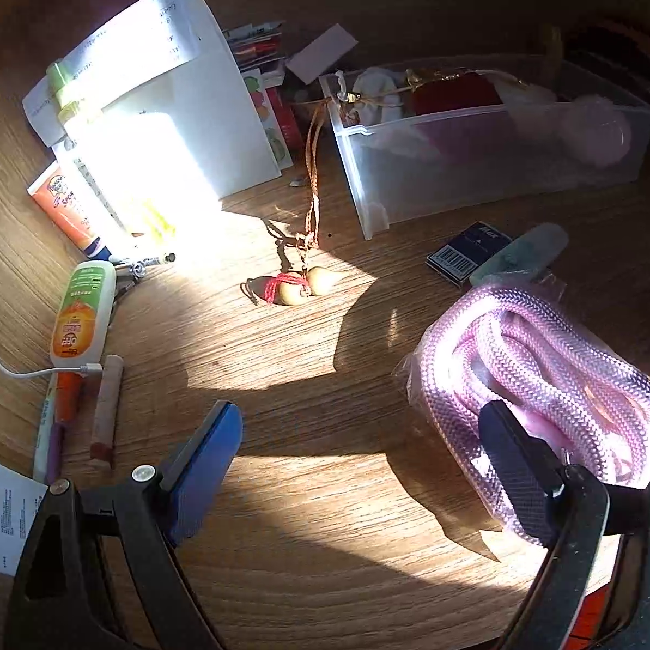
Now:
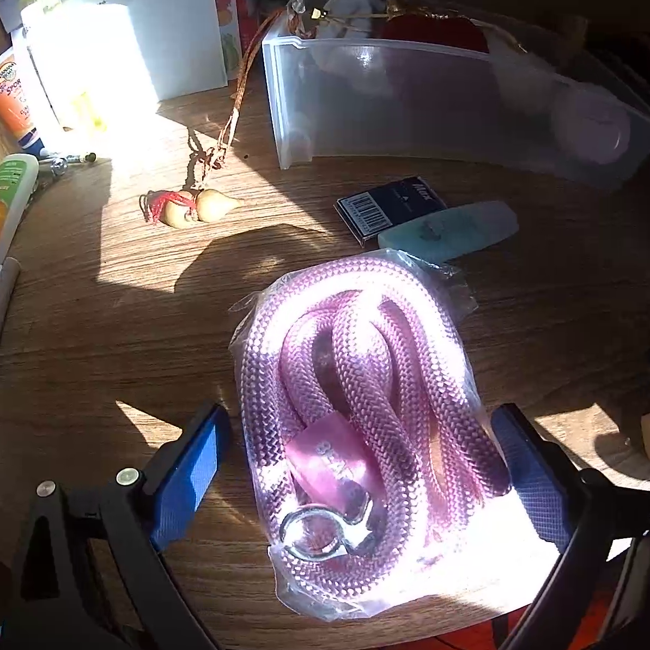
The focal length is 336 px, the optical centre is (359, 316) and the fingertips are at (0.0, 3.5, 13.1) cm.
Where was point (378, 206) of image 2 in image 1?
[461, 253]
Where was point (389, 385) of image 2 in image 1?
[541, 375]
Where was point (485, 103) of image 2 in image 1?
[512, 145]
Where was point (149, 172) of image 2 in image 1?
[239, 263]
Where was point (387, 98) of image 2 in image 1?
[438, 161]
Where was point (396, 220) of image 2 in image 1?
[479, 261]
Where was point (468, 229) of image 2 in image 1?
[533, 253]
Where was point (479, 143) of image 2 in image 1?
[516, 178]
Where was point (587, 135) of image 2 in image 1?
[596, 142]
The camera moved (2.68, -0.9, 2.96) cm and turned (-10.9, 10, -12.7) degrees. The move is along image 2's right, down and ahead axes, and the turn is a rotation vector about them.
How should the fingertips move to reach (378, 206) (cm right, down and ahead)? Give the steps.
Match in image 1: (461, 253)
Lens distortion: too large to triangulate
Depth ≈ 14.9 cm
Right of the camera ≈ 0.9 cm
Down from the camera ≈ -5.1 cm
Offset = (right, down, depth) - fingertips = (0.9, -5.1, 14.9) - (0.0, 3.5, 13.1) = (0.9, -8.6, 1.8) cm
Between the fingers? no
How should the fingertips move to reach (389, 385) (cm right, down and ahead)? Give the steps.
Match in image 1: (541, 375)
Lens distortion: too large to triangulate
Depth ≈ 10.4 cm
Right of the camera = (x - centre x) × depth / focal length = (389 - 359) × 10.4 / 336 = 0.9 cm
Down from the camera = (y - centre y) × depth / focal length = (385 - 316) × 10.4 / 336 = 2.1 cm
Offset = (right, down, depth) - fingertips = (0.9, 2.1, 10.4) - (0.0, 3.5, 13.1) = (0.9, -1.4, -2.7) cm
Between the fingers? no
